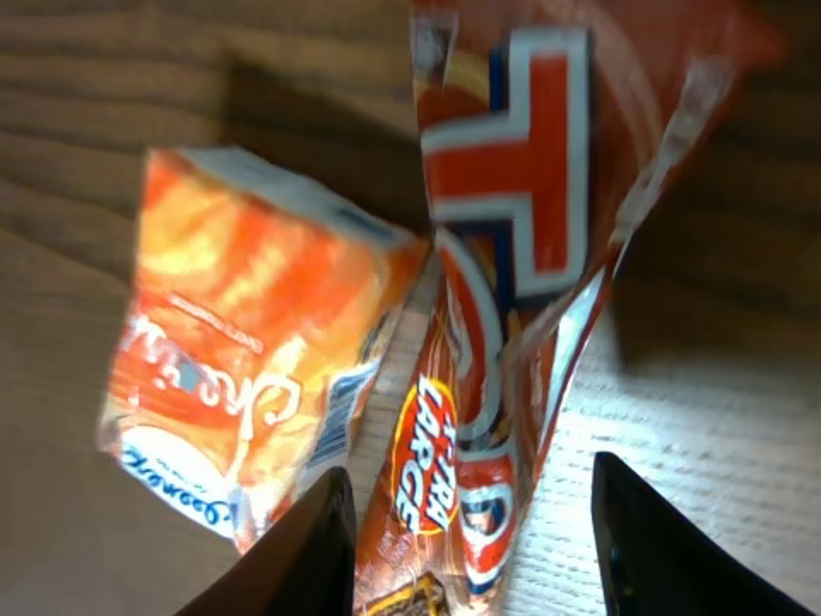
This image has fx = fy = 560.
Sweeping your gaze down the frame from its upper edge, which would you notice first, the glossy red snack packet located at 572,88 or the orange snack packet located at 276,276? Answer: the glossy red snack packet
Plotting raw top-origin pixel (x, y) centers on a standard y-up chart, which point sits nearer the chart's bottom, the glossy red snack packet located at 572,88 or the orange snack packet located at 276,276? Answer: the glossy red snack packet
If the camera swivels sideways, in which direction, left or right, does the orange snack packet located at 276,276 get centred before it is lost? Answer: left
